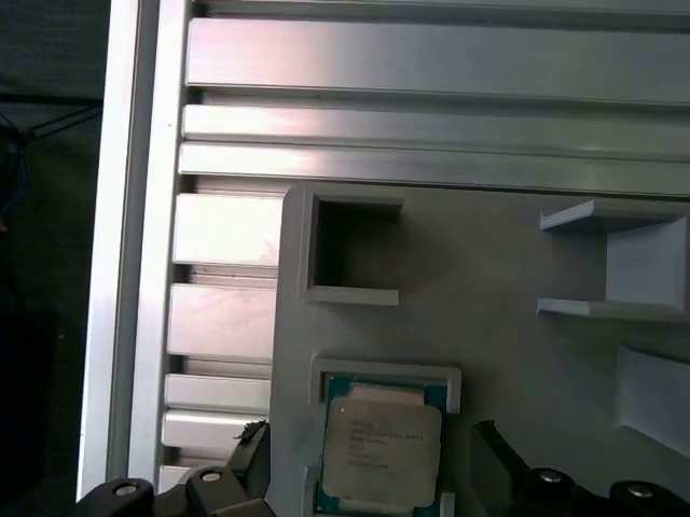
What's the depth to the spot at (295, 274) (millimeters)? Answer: 179
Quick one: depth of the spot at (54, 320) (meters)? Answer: 1.021
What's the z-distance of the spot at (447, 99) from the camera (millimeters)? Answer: 187
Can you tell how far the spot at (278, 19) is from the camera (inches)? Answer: 7.6
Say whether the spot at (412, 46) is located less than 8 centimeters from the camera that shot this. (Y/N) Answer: N.
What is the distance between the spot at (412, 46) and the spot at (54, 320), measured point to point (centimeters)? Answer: 113.0
